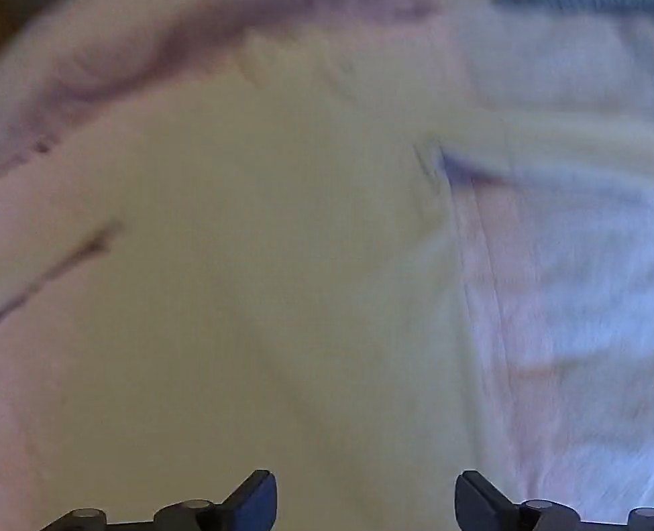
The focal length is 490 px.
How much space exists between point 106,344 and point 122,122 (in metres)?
0.36

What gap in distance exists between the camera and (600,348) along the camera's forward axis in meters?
0.31

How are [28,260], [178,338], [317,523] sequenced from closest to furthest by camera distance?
[317,523] < [178,338] < [28,260]

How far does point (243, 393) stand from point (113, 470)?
0.439 ft

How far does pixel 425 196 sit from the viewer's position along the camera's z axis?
17.13 inches

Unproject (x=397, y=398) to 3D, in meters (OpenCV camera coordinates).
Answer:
(0.049, 0.092, 0.336)

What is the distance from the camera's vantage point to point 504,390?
320 mm

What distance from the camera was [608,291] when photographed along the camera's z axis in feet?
1.10

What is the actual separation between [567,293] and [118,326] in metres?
0.39

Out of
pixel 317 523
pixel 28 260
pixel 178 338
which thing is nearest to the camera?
pixel 317 523

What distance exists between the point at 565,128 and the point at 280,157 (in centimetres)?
28.8

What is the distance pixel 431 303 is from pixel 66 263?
408 millimetres

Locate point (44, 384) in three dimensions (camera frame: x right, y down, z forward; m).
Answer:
(-0.286, 0.106, 0.434)

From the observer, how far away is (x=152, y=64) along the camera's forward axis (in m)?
0.64

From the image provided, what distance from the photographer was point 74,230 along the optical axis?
0.55 m

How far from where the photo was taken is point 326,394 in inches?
13.78

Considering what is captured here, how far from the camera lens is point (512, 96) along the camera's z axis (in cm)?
48.4

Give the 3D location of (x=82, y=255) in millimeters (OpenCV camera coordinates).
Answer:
(-276, -21, 519)

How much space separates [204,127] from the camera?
576 mm

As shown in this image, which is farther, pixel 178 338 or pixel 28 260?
pixel 28 260

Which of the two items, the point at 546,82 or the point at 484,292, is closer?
the point at 484,292

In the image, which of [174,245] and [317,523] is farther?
[174,245]

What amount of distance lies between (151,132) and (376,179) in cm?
32.1
